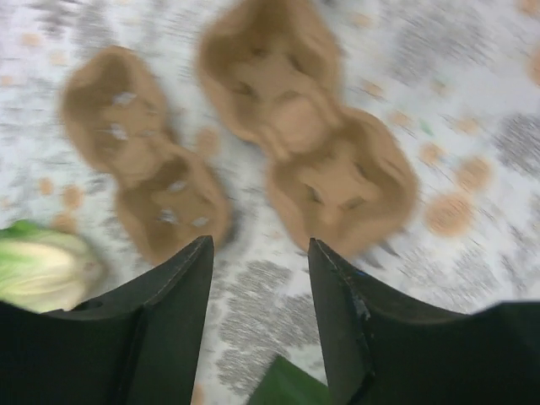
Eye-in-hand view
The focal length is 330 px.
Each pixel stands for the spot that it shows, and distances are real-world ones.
Measure how far the spot at pixel <375, 33> and the spot at pixel <315, 334> are from each other. Use a full sentence.
=> Measured point to point, the spot at pixel <375, 33> and the spot at pixel <315, 334> are 0.290 m apart.
Depth comparison between the spot at pixel <395, 119> and the spot at pixel <296, 104>: which is farther? Use a full sentence.
=> Comparing the spot at pixel <395, 119> with the spot at pixel <296, 104>, the object at greater depth is the spot at pixel <395, 119>.
Given the spot at pixel <384, 389> and the spot at pixel <527, 237>, return the one closer to the camera. Use a full sentence.
=> Depth-wise, of the spot at pixel <384, 389> and the spot at pixel <527, 237>, the nearer is the spot at pixel <384, 389>.
So how far away from us is the spot at pixel <375, 33> in this picture? Use a full sentence.
=> The depth at the spot at pixel <375, 33> is 0.294 m.
Please tell me the depth of the spot at pixel <158, 115> as seen from the camera. Use a full sentence.
=> The spot at pixel <158, 115> is at a depth of 0.300 m.
depth of the spot at pixel <315, 334>
Use a full sentence.
=> In camera coordinates, the spot at pixel <315, 334> has a depth of 0.331 m.
